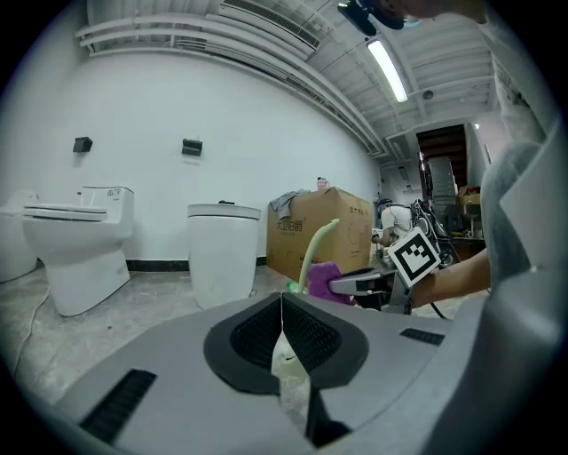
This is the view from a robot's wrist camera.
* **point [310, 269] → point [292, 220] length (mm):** 767
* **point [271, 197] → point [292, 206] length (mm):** 456
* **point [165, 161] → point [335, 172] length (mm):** 2227
